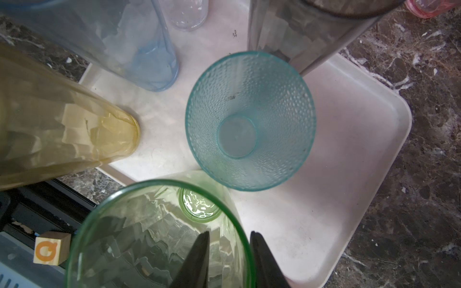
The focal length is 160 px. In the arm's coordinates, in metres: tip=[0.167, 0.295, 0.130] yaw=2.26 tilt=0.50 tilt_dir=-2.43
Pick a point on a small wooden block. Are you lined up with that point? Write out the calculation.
Small wooden block: pixel (51, 242)
Where the gripper would land: (227, 194)
Offset right in the image ≈ -0.212 m
Offset up in the image ≈ -0.051 m
Image right, in the arm's axes = (cos(yaw), sin(yaw)) = (cos(2.26), sin(2.26)) = (-0.636, 0.772)
Image up, in the arm's axes = (-sin(yaw), cos(yaw)) = (-0.772, -0.636)
Move = offset right · image right + offset up · image up = -0.212 · (-0.636, 0.772) + (-0.051) · (-0.772, -0.636) = (0.174, -0.131) m
Target = tip + move = (0.167, 0.295) + (0.174, -0.131) = (0.341, 0.164) m
Length of the move = √(0.174² + (-0.131)²) = 0.218 m
Lined up (within 0.02 m)? 0.218 ≥ 0.02, so no
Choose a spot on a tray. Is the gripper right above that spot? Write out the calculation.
Tray: pixel (306, 215)
Where the gripper would land: (227, 194)
Offset right in the image ≈ 0.103 m
Offset up in the image ≈ -0.027 m
Image right, in the arm's axes = (cos(yaw), sin(yaw)) = (cos(2.26), sin(2.26)) = (-0.636, 0.772)
Image up, in the arm's axes = (-sin(yaw), cos(yaw)) = (-0.772, -0.636)
Move = offset right · image right + offset up · image up = 0.103 · (-0.636, 0.772) + (-0.027) · (-0.772, -0.636) = (-0.045, 0.097) m
Target = tip + move = (0.167, 0.295) + (-0.045, 0.097) = (0.122, 0.392) m
Length of the move = √((-0.045)² + 0.097²) = 0.107 m
Lined up (within 0.02 m)? 0.107 ≥ 0.02, so no
